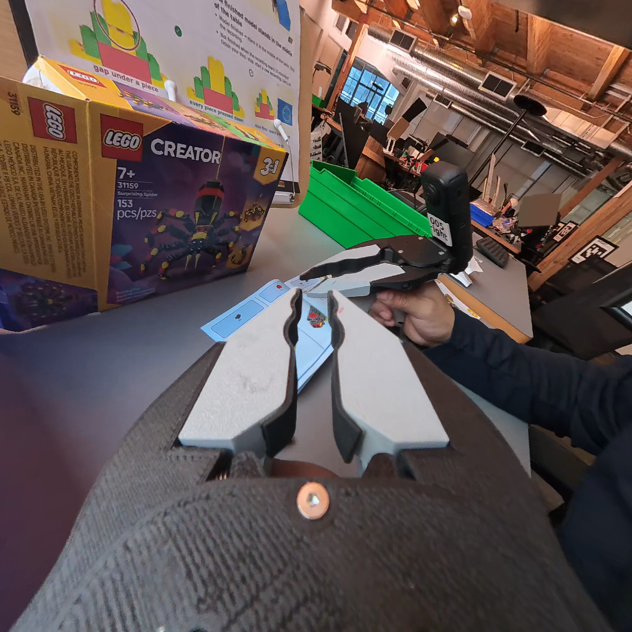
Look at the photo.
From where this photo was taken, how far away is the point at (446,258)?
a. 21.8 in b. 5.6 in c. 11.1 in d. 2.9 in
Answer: c. 11.1 in
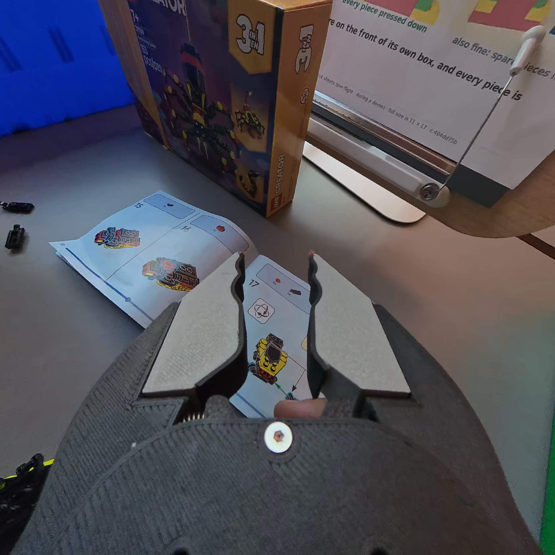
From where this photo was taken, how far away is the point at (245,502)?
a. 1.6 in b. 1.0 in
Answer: a. 1.6 in
